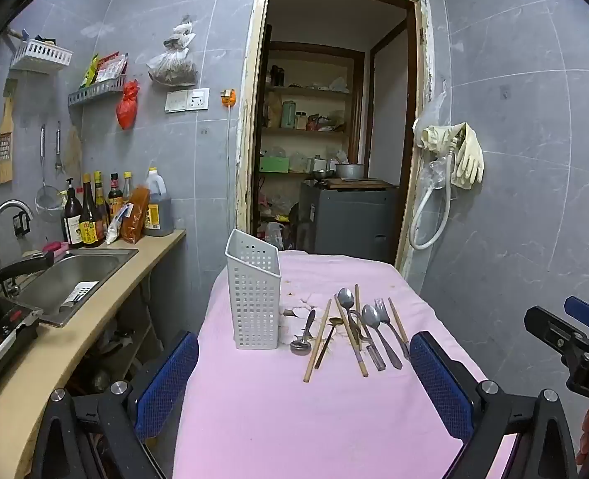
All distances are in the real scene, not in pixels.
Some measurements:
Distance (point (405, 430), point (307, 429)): 12.7 centimeters
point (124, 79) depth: 70.1 centimeters
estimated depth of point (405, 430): 23.3 centimeters
